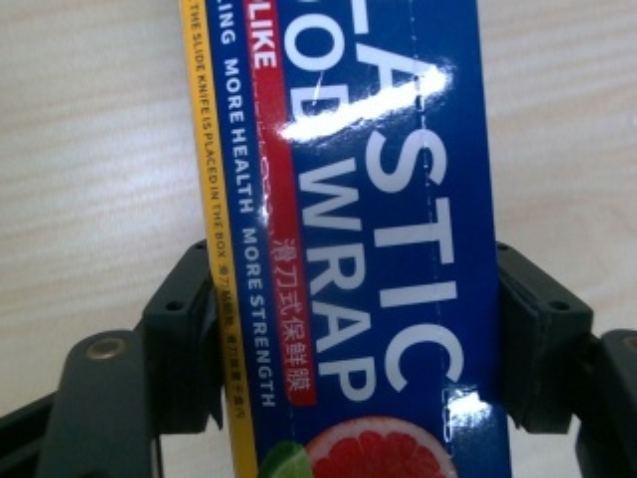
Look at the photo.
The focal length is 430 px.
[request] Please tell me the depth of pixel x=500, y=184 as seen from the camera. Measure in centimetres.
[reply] Looks like 13.4 centimetres.
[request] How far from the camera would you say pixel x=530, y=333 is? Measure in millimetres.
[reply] 75 millimetres from the camera.
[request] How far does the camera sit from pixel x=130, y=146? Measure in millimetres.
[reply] Around 118 millimetres.
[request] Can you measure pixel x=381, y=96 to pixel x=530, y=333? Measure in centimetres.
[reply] The distance is about 4.8 centimetres.
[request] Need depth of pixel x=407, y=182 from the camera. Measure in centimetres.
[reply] I'd estimate 7.8 centimetres.
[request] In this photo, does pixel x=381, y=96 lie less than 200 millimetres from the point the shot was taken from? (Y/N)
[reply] Y
